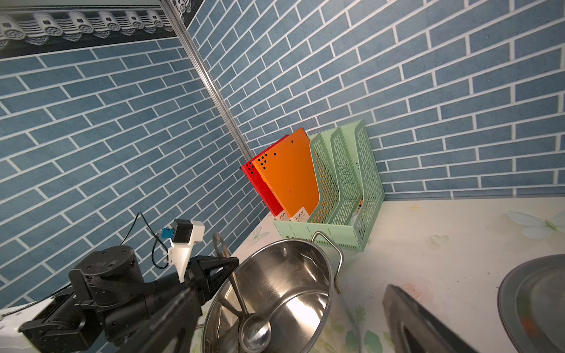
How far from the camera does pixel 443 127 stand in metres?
0.521

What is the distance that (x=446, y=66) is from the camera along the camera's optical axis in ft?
1.495

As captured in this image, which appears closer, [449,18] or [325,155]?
[449,18]

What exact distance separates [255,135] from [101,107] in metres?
0.551

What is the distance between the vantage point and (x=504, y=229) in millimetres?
443

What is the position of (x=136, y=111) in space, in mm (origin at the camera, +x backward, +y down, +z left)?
(-718, -242, 538)

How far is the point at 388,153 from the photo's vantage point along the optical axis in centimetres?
64.3

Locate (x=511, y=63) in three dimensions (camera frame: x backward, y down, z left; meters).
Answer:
(-0.396, -0.224, -0.452)

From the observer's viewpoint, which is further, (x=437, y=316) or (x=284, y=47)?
(x=284, y=47)

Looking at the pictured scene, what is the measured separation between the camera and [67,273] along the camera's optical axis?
57.3cm

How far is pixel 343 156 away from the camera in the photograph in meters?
0.670

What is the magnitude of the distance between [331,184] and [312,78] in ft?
1.117

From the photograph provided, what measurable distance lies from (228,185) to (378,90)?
2.339ft

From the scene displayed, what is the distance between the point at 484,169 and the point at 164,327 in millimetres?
714

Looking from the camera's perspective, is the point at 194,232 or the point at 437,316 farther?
the point at 437,316

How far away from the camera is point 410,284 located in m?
0.438

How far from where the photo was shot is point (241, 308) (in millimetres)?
443

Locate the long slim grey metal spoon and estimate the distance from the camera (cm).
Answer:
(239,293), 44.3 cm
